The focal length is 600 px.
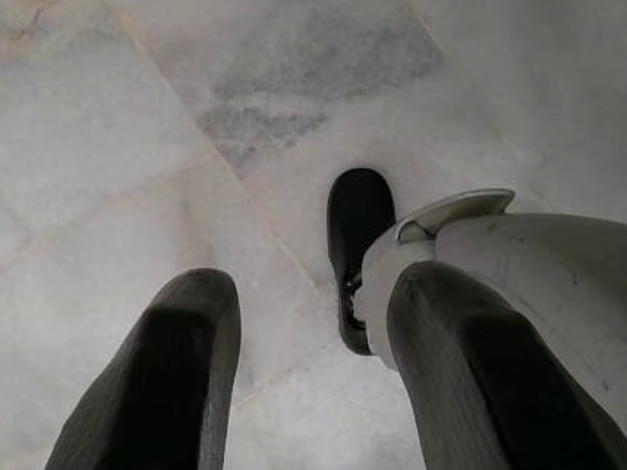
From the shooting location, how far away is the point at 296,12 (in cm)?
64.3

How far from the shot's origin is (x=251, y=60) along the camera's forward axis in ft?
2.124

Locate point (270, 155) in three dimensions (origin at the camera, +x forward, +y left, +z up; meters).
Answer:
(0.656, 0.048, 0.086)

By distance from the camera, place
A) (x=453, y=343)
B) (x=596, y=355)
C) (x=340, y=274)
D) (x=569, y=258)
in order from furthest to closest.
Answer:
(x=340, y=274), (x=569, y=258), (x=596, y=355), (x=453, y=343)

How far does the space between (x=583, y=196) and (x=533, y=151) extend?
7.2cm

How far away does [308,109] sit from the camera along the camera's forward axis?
0.651 metres

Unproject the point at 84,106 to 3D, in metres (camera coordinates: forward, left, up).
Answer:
(0.654, 0.257, 0.144)

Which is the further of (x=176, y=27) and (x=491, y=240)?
(x=176, y=27)

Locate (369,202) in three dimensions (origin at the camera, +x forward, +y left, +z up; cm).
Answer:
(63.8, -5.8, 3.4)

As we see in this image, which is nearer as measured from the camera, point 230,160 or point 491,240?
point 491,240

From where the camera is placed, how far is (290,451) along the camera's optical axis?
26.91 inches

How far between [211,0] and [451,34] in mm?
259

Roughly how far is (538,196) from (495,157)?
62 mm

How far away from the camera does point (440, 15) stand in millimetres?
643

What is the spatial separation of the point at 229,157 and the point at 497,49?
307mm

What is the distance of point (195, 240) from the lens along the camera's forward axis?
665mm

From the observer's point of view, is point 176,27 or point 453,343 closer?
point 453,343

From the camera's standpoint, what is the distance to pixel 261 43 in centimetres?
64.6

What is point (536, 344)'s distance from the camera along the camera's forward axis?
75 mm

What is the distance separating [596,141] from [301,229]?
32.6cm

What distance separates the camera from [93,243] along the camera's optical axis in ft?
2.190

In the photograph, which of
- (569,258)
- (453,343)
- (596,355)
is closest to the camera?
(453,343)

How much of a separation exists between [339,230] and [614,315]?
487mm
